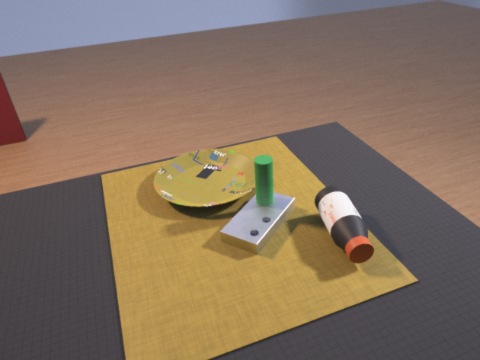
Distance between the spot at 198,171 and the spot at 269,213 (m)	0.176 m
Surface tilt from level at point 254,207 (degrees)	1°
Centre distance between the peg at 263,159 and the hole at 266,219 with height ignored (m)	0.042 m
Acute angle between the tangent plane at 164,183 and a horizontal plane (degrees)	29°
